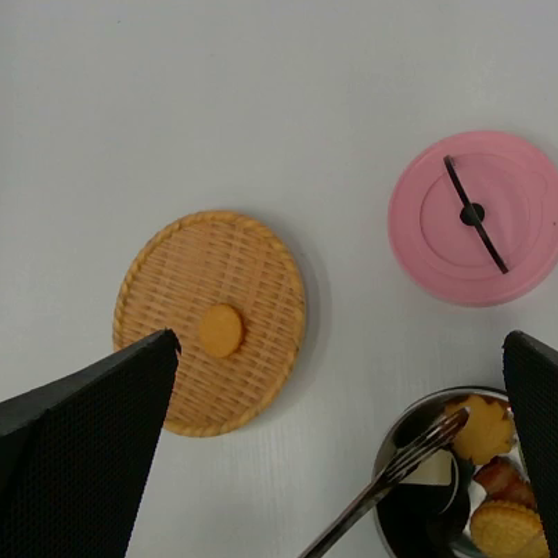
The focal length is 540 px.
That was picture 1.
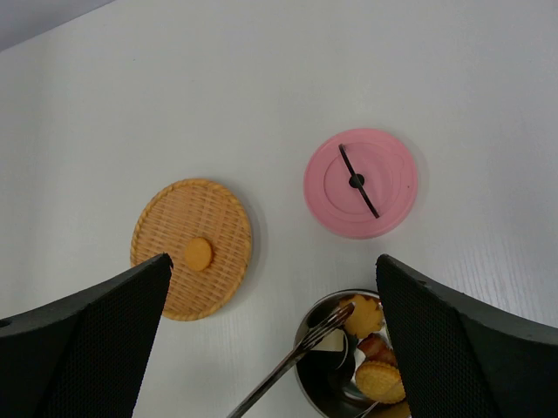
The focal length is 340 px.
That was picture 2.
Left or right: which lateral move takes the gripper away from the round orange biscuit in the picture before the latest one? left
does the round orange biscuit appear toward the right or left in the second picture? right
